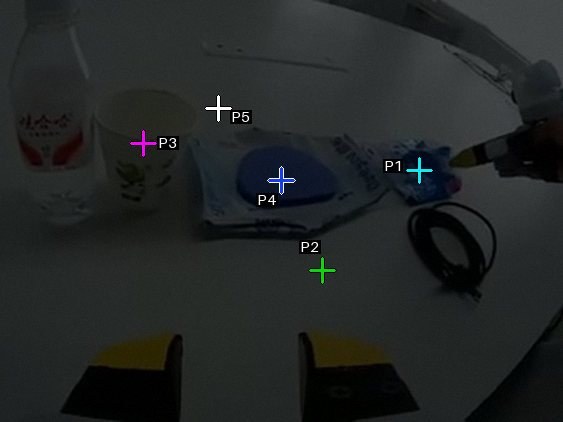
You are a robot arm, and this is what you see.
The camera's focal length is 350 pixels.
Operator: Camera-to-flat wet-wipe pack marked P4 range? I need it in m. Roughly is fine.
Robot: The image puts the flat wet-wipe pack marked P4 at a depth of 0.33 meters.
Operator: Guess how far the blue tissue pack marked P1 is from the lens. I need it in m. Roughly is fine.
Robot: Along the camera's viewing axis, the blue tissue pack marked P1 is 0.43 meters out.
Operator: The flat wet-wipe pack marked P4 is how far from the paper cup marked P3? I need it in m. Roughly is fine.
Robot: From the paper cup marked P3 to the flat wet-wipe pack marked P4 it is 0.15 meters.
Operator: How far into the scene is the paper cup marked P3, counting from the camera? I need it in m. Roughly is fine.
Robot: The range from the camera to the paper cup marked P3 is 0.21 meters.
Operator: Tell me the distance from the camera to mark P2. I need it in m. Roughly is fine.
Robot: The distance from the camera to mark P2 is 0.29 meters.
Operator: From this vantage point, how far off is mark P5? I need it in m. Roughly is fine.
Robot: The distance between the lens and mark P5 is 0.40 meters.
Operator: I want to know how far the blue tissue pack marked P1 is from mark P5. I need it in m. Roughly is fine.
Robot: The 3D distance between the blue tissue pack marked P1 and mark P5 comes to 0.27 meters.
